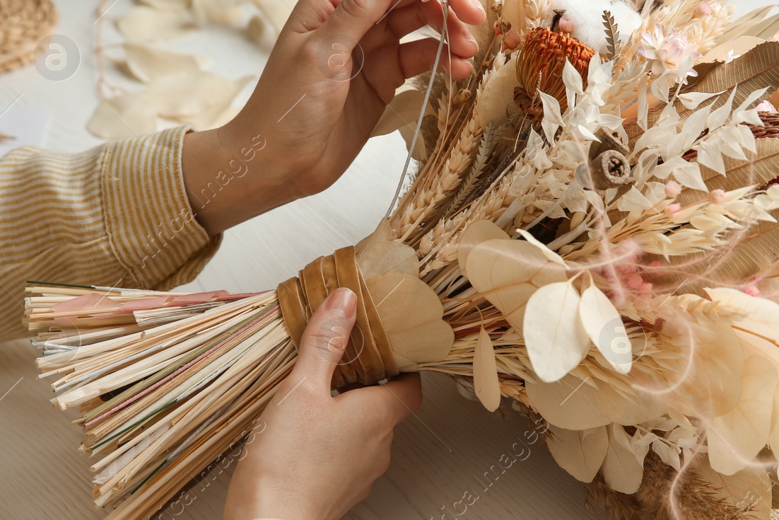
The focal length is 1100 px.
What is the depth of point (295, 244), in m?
0.695
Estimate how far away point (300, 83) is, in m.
0.605
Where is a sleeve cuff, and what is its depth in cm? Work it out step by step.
Position in the image: (153, 212)
Opposite edges: (136, 139), (170, 288)
Size in pixels = √((170 - 136)² + (288 - 139)²) = 153 px
Physical size ≈ 8.7 cm
Depth = focal length · physical size / size in pixels = 1100 · 8.7 / 153 = 62.5 cm
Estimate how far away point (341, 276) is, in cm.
55.1
